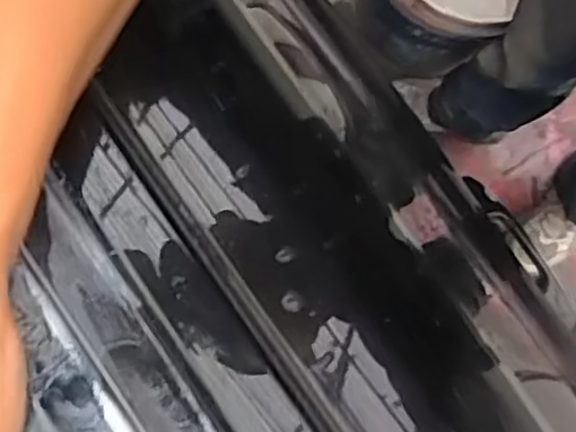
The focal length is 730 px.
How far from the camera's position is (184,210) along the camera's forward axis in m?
0.349

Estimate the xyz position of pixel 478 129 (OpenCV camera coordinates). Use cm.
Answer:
(30.7, -14.3, 123.2)

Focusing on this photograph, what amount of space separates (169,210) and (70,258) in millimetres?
52

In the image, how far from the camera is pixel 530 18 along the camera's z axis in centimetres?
92.5

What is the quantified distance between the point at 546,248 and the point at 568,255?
0.064 meters

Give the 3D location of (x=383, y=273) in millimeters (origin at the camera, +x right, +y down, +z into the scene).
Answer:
(78, 48, 629)

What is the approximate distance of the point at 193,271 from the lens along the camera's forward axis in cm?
33.5

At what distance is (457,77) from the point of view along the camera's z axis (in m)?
1.241

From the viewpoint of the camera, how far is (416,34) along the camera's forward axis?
3.859 ft

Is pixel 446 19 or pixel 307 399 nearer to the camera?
pixel 307 399

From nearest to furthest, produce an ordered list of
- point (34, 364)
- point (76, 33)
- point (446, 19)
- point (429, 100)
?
point (76, 33)
point (34, 364)
point (446, 19)
point (429, 100)

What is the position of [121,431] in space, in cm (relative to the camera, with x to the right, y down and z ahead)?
(-7.3, 9.5, 31.9)

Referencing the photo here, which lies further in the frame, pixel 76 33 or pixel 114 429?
pixel 114 429

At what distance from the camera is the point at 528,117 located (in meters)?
1.197

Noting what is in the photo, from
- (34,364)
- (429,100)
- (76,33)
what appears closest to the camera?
(76,33)

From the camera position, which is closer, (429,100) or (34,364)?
(34,364)

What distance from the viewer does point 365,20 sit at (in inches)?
48.92

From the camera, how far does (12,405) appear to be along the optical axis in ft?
0.931

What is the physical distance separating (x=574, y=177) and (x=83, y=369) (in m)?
1.058

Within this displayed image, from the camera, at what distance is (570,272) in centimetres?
142.1

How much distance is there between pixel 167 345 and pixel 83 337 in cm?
3.9

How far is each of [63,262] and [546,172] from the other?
1245 millimetres

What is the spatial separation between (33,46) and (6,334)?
114 millimetres
